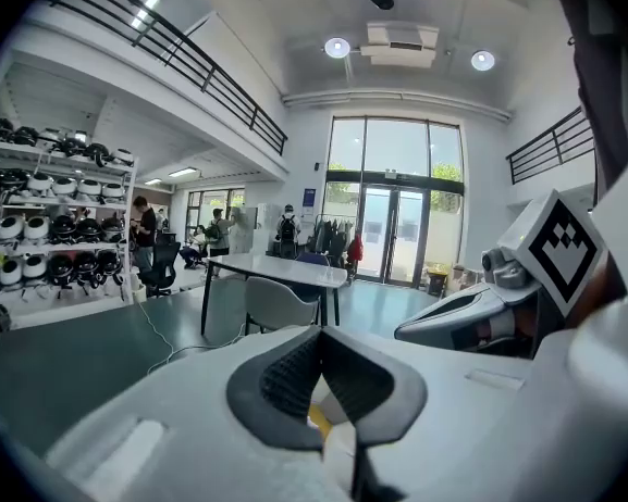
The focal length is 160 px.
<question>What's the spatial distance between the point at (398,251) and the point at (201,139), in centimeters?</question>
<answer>475.4 centimeters</answer>
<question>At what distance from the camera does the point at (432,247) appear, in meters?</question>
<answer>3.409 meters</answer>
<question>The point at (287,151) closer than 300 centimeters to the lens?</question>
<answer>Nope</answer>
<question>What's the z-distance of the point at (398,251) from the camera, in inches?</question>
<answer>144.2 inches</answer>
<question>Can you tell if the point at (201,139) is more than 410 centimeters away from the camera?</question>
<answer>Nope</answer>
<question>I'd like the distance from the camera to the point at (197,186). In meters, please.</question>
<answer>4.979 meters</answer>
